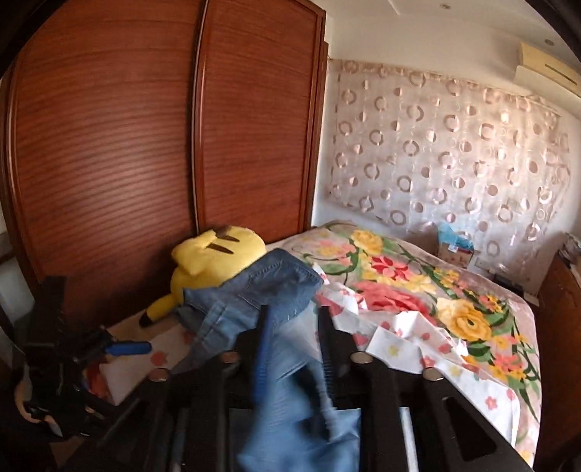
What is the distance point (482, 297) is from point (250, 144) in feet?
4.312

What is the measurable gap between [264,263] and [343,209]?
76.91 inches

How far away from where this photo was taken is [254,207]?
3.722ft

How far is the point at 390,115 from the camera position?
171.5cm

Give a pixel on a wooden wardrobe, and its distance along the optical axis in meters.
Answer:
(143, 144), 0.641 meters

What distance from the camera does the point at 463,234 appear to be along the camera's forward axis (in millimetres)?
1563

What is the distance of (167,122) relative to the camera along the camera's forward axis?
26.64 inches

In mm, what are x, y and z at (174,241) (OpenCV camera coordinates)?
(-456, 18, 859)

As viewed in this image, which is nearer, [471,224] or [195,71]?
[195,71]

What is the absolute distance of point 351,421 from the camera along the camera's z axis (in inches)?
8.01

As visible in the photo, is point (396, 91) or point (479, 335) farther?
point (396, 91)

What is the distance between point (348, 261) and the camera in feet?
3.348

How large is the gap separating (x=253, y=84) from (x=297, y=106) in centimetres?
31.8

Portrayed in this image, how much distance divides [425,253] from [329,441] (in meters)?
1.267

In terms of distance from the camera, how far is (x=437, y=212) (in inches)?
66.30

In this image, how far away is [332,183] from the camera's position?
2.291m

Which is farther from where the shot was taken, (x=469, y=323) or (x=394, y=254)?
(x=394, y=254)

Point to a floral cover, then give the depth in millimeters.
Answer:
(431, 290), 881 millimeters

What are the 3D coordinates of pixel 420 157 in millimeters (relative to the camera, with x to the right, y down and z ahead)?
(1056, -658, 1664)
